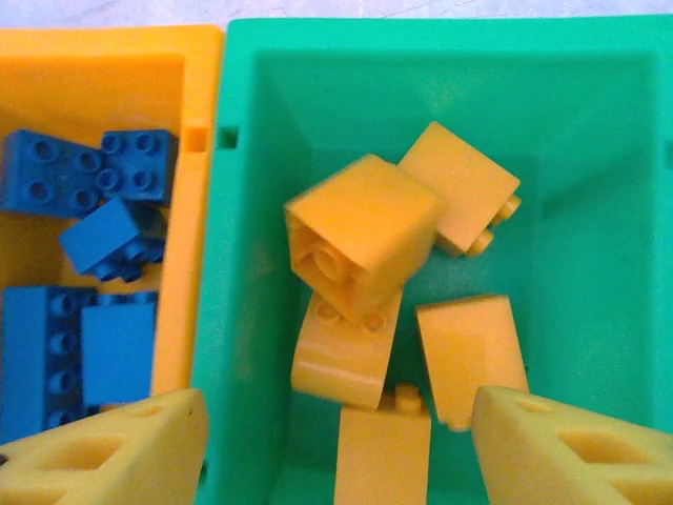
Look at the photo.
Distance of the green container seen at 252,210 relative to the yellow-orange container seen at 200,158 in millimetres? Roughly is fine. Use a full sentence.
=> The green container seen at 252,210 lies at a distance from the yellow-orange container seen at 200,158 of about 20 mm.
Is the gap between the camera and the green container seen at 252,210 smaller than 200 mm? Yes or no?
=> Yes
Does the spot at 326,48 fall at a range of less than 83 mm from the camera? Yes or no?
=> No
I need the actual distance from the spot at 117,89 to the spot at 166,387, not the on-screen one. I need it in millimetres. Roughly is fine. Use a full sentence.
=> Taking depth into account, the spot at 117,89 and the spot at 166,387 are 103 mm apart.
